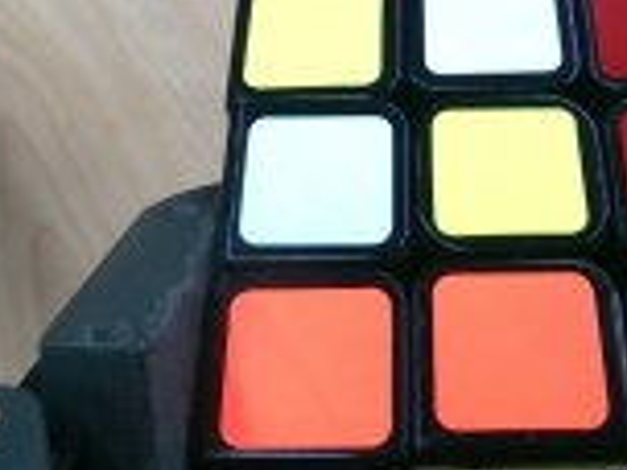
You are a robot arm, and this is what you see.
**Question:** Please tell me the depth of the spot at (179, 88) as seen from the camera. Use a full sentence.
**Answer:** The spot at (179, 88) lies at roughly 30.1 centimetres from the camera.

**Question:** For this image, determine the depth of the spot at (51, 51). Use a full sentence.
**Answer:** The distance between the lens and the spot at (51, 51) is 30.8 centimetres.

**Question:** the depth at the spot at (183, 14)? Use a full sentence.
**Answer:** From the lens, the spot at (183, 14) is about 33.9 centimetres away.

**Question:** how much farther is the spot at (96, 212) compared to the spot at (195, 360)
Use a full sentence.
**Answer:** Behind the spot at (195, 360), at a greater camera distance, sits the spot at (96, 212), by 16.5 centimetres.

